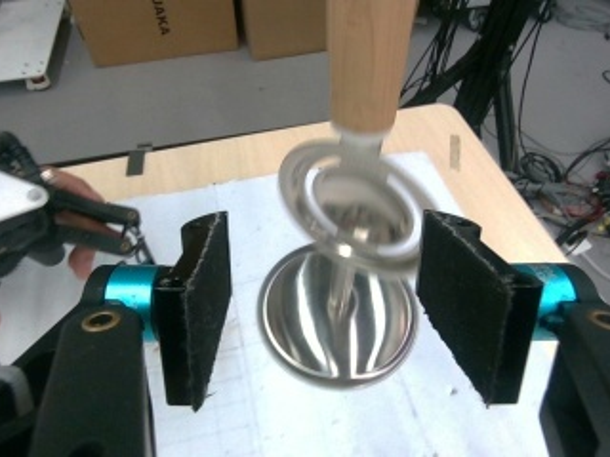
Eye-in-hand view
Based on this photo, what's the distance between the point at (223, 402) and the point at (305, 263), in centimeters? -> 15 centimeters.
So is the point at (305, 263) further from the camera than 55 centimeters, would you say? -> No.
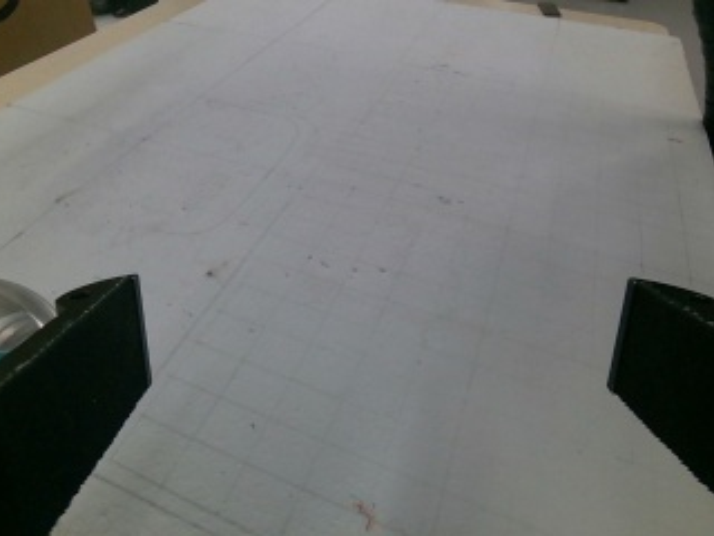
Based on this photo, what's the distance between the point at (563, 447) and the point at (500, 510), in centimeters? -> 4 centimeters.
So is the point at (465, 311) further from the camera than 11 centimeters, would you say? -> Yes.
